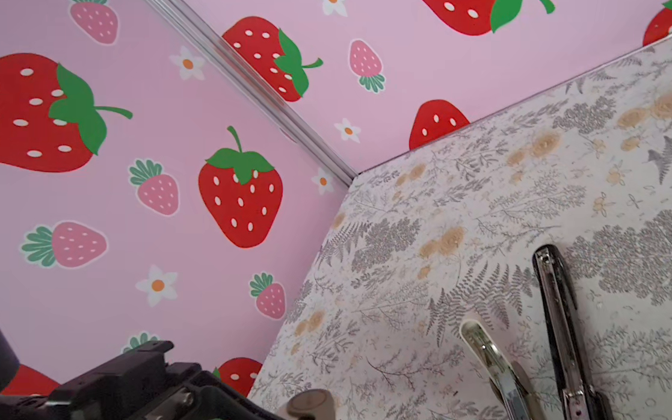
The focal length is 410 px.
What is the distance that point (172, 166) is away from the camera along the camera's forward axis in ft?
2.61

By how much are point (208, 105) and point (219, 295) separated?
0.34 metres

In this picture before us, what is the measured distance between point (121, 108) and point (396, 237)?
51.0 centimetres

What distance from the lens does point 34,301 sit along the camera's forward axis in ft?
2.14

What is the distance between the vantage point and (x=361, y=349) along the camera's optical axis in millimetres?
549

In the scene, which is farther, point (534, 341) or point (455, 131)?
point (455, 131)

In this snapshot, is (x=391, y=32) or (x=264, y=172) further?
(x=264, y=172)

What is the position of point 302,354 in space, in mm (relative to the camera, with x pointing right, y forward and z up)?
(-49, 659, -219)

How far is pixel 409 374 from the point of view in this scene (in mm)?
450

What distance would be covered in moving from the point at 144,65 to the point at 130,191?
220 mm

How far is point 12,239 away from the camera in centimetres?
65.6

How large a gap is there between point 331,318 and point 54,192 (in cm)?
45.0

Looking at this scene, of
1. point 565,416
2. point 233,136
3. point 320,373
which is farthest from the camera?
point 233,136

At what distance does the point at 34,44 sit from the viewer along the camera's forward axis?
2.382 ft

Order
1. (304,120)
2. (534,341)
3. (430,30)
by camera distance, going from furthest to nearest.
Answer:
(304,120) > (430,30) > (534,341)

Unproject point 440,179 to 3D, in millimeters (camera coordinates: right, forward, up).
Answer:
(176, 654, 48)

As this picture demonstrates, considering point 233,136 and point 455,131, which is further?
point 233,136

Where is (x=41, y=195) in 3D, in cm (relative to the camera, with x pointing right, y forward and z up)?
(-42.3, 68.6, 1.7)

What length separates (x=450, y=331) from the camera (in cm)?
44.0

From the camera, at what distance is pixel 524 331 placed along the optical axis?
363 millimetres

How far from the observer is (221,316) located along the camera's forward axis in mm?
785

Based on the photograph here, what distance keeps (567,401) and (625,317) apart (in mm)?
89

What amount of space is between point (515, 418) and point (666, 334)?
0.13 meters
